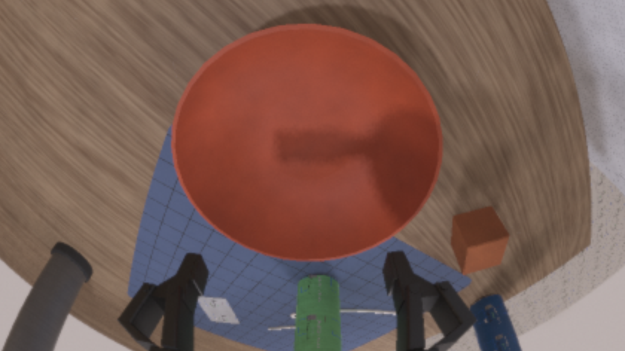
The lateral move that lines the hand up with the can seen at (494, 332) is 289 millimeters right.
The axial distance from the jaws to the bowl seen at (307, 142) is 117 millimeters.
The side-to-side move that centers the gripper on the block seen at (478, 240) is 174 millimeters right.
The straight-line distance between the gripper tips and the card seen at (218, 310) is 349 millimeters.
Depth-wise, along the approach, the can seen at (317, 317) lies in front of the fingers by 54 millimeters.
